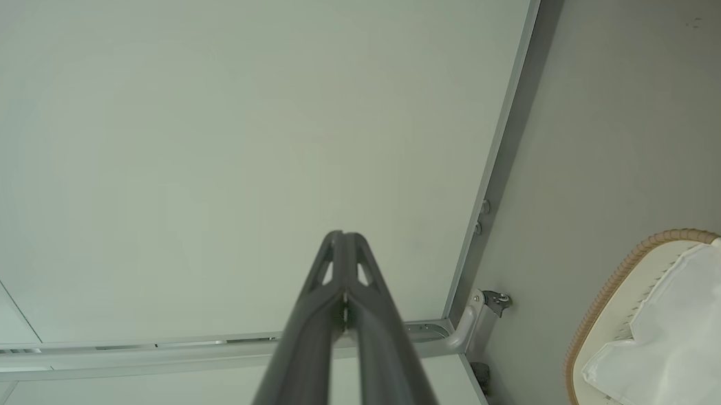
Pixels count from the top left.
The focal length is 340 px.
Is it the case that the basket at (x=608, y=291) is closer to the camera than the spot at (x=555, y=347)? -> Yes
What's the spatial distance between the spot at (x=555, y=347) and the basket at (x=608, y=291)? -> About 13.9 inches apart.
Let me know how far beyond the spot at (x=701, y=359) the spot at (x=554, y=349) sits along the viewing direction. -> Roughly 11.8 inches farther from the camera.
